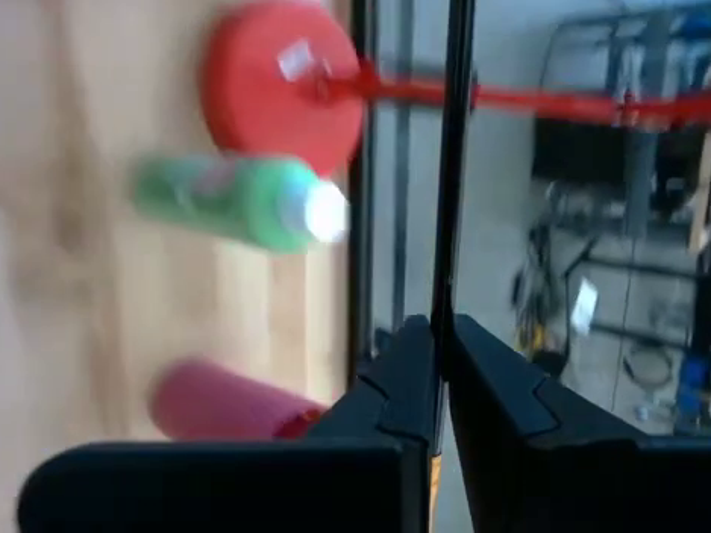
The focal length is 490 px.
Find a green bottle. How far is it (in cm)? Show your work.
Position in the image: (258, 200)
Endpoints: (239, 239), (241, 159)
Span in pixels = √((241 - 239)² + (239 - 159)²) = 80 px
Physical span ≈ 4.2 cm
Distance = focal length · physical span / span in pixels = 490 · 4.2 / 80 = 25.7 cm
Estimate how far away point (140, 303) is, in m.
0.336
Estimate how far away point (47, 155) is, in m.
0.281
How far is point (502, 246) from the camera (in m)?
2.567
